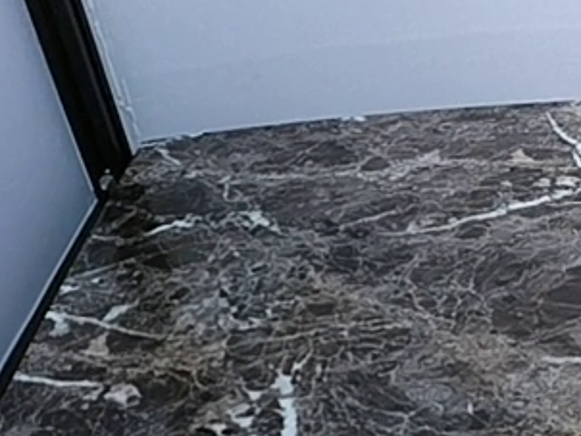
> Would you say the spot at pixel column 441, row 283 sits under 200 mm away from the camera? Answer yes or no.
no
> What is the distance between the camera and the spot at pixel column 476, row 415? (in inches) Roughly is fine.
Roughly 9 in from the viewpoint.
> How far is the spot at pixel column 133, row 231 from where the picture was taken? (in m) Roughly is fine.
About 0.37 m from the camera.
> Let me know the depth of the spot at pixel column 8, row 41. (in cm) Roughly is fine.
It's 40 cm away.
